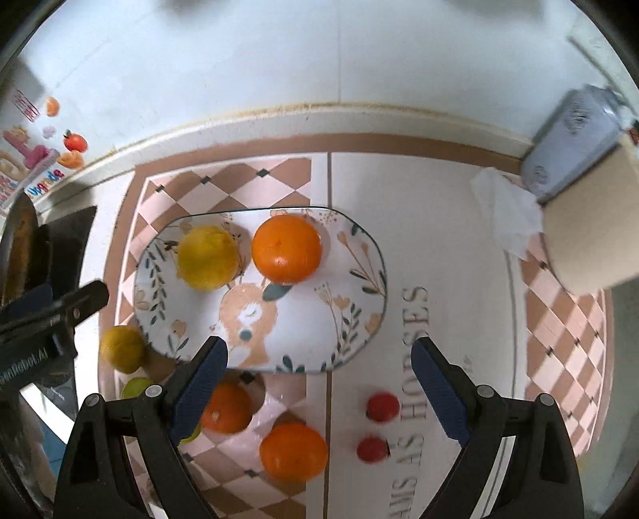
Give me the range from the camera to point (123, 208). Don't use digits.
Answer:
twenty-nine centimetres
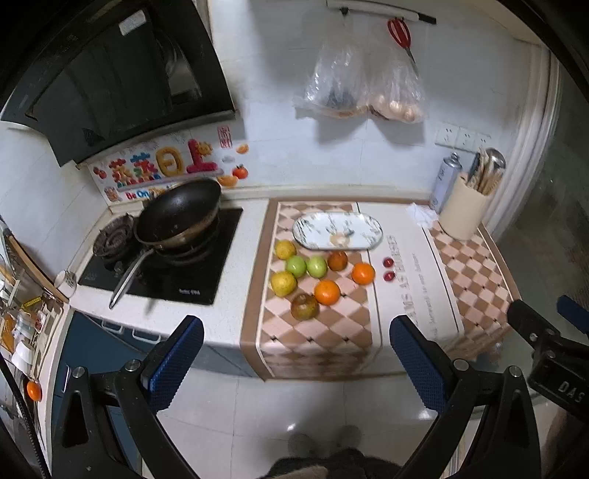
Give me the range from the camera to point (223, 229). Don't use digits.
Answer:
seventy-three centimetres
